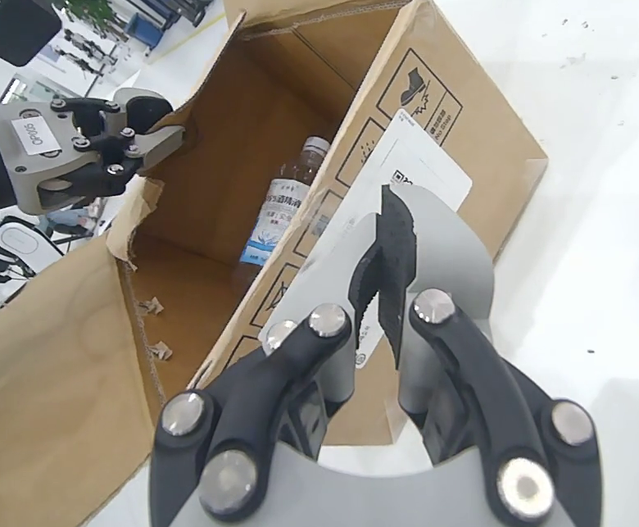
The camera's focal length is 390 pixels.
<question>The spot at 275,290 closer than the spot at 151,108? (Y/N)</question>
<answer>Y</answer>
<question>Is the spot at 201,161 more distant from the camera than 7 in? (Y/N)</question>
<answer>Y</answer>
<question>how far apart the spot at 356,268 and the spot at 577,460
[inches]</question>
<answer>2.5 in</answer>
<question>Need the farther of the spot at 577,460 and the spot at 356,268 from the camera.</question>
<answer>the spot at 356,268</answer>
